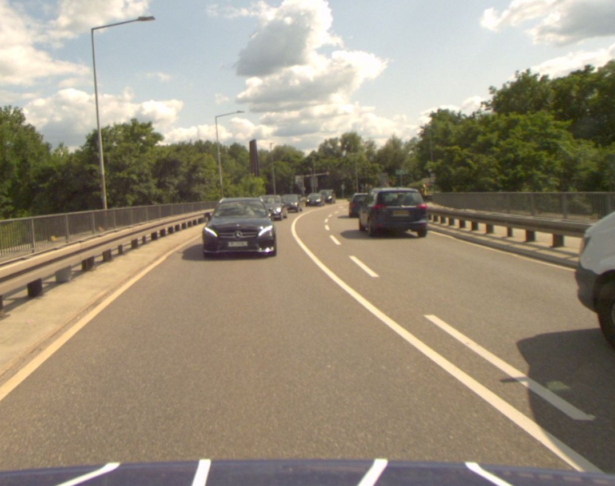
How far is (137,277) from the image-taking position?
10.2 meters

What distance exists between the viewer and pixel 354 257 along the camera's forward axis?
1358 cm

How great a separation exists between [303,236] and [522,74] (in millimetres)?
67797

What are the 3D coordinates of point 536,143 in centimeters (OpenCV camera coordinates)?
(2380, -1102, 6157)

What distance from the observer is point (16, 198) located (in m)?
50.2

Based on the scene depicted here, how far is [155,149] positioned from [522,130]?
135 ft

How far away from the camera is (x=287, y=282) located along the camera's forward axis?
999 centimetres

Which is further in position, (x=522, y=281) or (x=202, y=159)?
(x=202, y=159)

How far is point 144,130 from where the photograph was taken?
145 ft

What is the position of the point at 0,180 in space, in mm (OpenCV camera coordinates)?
(-31336, -6127, 47785)

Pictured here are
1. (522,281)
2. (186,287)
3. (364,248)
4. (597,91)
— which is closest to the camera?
(186,287)

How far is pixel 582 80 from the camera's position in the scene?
7925cm

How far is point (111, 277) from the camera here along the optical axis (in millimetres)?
9874

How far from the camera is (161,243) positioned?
53.0 ft

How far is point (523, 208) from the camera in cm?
2180

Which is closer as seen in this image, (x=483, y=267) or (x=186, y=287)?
(x=186, y=287)

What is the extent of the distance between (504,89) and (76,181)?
58.6 m

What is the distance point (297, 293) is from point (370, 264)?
12.9 feet

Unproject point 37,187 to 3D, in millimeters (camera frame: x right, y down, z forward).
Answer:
(-27717, -5533, 48650)

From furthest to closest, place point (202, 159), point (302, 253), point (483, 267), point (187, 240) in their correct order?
point (202, 159) → point (187, 240) → point (302, 253) → point (483, 267)

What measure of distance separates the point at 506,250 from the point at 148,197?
31.0 metres

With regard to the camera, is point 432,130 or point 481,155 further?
point 432,130

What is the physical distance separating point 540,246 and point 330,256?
202 inches
